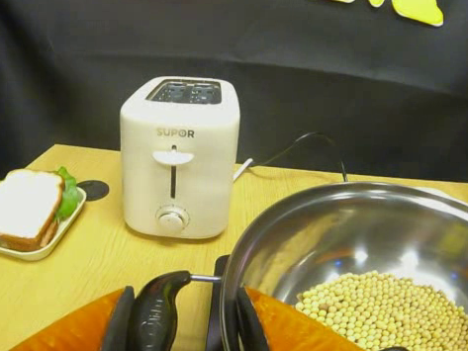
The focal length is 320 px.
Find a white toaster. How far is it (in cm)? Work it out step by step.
Location: (181, 113)
Edge pixels: (120, 153), (235, 160)
Size in the image = sqrt((235 - 120)**2 + (160 - 153)**2) = 115 px
True size ~ 11.2 cm
Depth = focal length * true size / size in the image = 320 * 11.2 / 115 = 31.2 cm
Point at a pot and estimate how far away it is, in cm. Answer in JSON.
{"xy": [352, 226], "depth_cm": 21.8}
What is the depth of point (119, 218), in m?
0.367
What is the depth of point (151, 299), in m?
0.127
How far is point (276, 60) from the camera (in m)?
0.542
